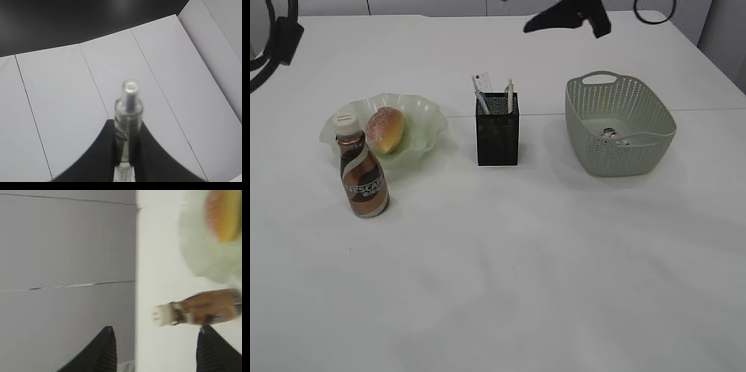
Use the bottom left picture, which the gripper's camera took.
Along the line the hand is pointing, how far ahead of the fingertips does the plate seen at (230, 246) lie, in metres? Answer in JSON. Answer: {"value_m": 0.318}
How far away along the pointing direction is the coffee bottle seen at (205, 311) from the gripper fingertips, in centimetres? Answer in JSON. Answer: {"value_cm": 23.4}
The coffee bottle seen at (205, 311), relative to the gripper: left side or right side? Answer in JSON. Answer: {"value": "right"}
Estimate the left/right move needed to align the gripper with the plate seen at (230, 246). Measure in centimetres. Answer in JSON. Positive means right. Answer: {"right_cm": 14.1}
